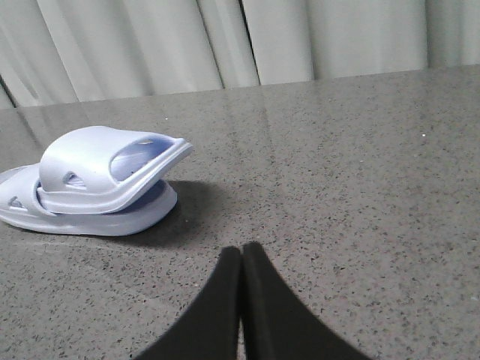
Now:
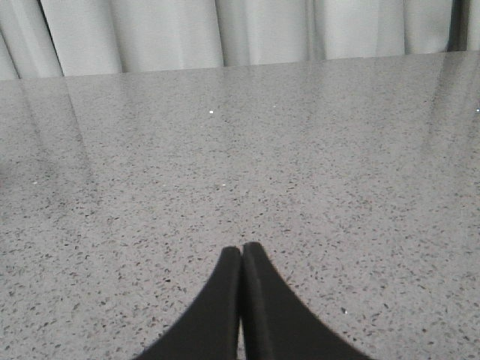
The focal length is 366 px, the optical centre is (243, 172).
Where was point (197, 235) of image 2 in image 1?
[437, 309]
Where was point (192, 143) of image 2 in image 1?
[407, 177]
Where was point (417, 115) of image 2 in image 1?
out of view
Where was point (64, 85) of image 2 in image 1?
[263, 95]
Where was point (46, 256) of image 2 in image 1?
hidden
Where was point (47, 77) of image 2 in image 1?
[247, 86]
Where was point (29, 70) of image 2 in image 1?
[232, 79]
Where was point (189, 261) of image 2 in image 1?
[433, 342]
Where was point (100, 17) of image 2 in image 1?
[299, 26]
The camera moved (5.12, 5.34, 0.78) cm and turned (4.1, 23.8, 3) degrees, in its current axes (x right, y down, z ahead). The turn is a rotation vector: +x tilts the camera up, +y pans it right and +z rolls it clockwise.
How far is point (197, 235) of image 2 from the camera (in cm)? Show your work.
Match in image 1: (437, 309)
Lens distortion: small
Corrected for the turn = (437, 309) rotated by (-4.1, -23.8, -3) degrees = (279, 316)
Disparity in x = 279 − 197 = 82 px
Pixels from centre = 279 − 243 = 36 px
Depth = (focal length × move right − pixels from centre × move ahead) / disparity = (366 × 5.12 − 36 × 0.78) / 82 = (1873.92 − 28.08) / 82 = 1845.84 / 82 = 22.5 cm
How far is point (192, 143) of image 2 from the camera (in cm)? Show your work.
Match in image 1: (407, 177)
Lens distortion: small
Corrected for the turn = (407, 177) rotated by (-4.1, -23.8, -3) degrees = (246, 198)
Disparity in y = 198 − 143 = 55 px
Pixels from centre = 198 − 172 = 26 px
Depth = (focal length × move down − pixels from centre × move ahead) / disparity = (366 × 5.34 − 26 × 0.78) / 55 = (1954.44 − 20.28) / 55 = 1934.16 / 55 = 35.2 cm
